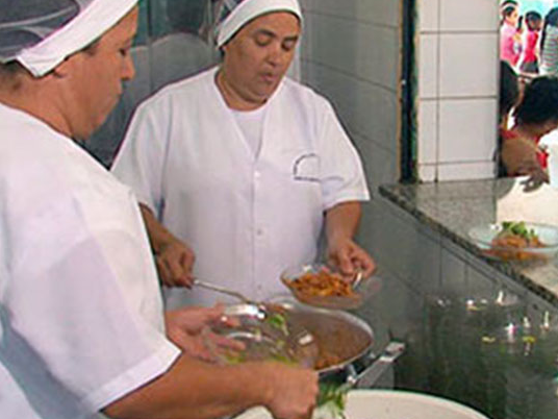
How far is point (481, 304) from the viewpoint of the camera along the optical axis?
197 centimetres

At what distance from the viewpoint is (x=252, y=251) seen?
92.7 inches

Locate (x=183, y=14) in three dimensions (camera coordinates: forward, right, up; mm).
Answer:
(3541, -311, 639)

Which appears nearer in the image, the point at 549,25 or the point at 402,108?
the point at 549,25

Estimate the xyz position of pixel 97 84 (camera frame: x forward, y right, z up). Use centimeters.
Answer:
(130, -22, 15)

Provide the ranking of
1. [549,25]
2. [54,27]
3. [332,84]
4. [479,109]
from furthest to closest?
1. [332,84]
2. [479,109]
3. [549,25]
4. [54,27]

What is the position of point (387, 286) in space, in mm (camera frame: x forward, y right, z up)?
(2910, 294, -207)

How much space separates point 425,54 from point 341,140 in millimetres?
295

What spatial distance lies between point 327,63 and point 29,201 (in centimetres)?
219

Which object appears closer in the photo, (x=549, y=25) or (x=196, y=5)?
(x=549, y=25)

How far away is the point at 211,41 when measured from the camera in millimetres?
3575

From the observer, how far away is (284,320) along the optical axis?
1936 millimetres

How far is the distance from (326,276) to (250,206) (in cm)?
30

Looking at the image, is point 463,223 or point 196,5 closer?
point 463,223

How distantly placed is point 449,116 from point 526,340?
85 cm

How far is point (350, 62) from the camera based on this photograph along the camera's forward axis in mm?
3047

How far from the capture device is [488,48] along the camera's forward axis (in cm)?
249

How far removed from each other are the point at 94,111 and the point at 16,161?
0.13 m

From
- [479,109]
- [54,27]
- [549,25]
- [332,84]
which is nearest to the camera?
[54,27]

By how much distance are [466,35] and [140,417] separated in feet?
4.99

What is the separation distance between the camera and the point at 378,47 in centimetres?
273

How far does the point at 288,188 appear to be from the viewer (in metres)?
2.35

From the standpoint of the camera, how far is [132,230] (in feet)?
4.20
